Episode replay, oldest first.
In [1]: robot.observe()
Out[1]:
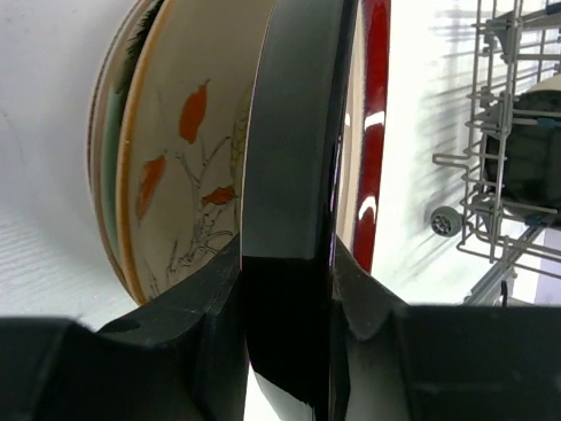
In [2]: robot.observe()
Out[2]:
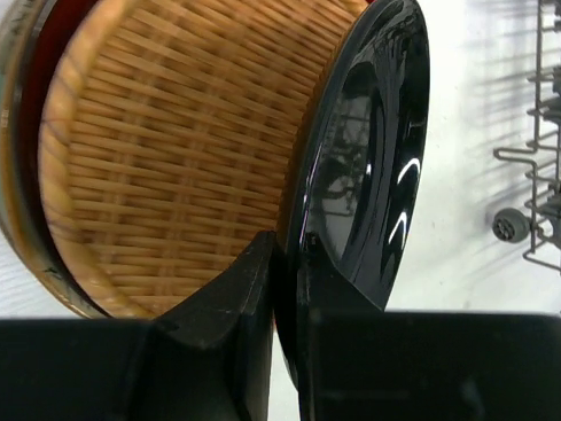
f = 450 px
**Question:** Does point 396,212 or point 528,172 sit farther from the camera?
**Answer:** Point 528,172.

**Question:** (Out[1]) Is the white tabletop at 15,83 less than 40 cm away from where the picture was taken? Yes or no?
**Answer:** Yes.

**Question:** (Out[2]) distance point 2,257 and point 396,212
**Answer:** 20.5 cm.

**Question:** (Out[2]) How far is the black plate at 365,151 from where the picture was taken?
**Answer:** 21.6 cm.

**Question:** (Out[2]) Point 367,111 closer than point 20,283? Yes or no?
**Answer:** Yes.

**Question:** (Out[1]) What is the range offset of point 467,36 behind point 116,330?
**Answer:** 41.2 cm.

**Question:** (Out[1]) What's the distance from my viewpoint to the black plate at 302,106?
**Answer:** 10.2 cm.

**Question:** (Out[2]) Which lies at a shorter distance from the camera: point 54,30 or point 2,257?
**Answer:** Point 54,30.

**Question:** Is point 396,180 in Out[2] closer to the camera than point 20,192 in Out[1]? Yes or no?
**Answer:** No.

